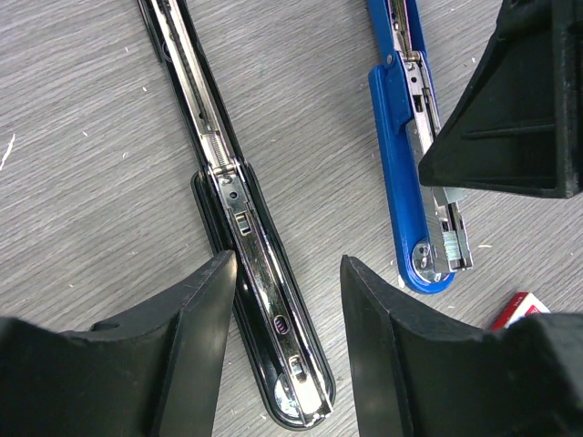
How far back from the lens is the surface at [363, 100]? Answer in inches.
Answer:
9.4in
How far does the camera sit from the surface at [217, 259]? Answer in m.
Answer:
0.135m
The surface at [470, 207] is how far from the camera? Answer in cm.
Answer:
24.3cm
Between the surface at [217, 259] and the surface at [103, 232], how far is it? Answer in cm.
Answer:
10.0cm
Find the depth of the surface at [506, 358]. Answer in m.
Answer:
0.041m
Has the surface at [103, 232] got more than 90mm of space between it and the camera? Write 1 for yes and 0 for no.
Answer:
1
